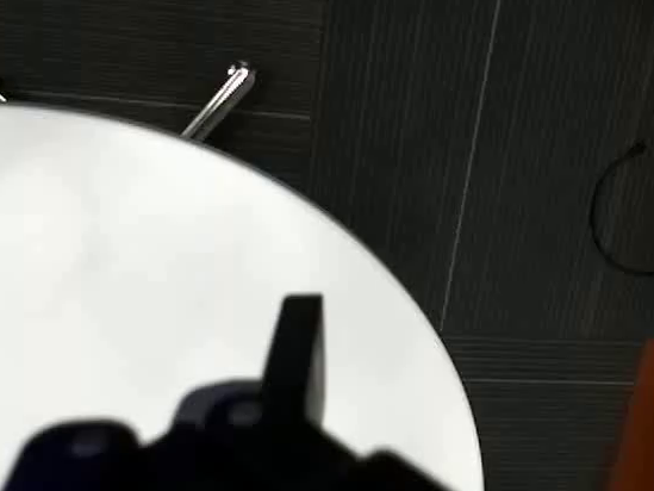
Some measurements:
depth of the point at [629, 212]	4.7 ft
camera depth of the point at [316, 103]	4.3 ft
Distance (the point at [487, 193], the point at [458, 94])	0.6 ft
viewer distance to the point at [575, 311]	4.9 ft
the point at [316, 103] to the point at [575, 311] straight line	1.9 ft
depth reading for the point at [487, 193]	4.6 ft
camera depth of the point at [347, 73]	4.2 ft
